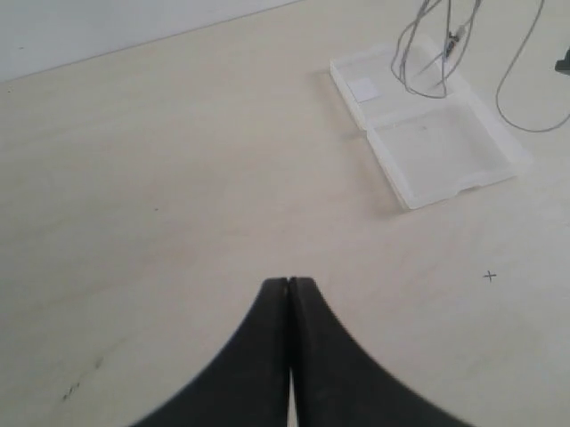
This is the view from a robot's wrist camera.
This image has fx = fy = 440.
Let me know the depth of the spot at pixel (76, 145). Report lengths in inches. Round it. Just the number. 17
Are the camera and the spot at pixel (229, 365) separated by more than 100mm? No
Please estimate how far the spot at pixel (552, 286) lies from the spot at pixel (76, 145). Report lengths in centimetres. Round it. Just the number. 44
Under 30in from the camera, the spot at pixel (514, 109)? Yes
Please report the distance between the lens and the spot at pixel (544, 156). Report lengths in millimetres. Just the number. 397
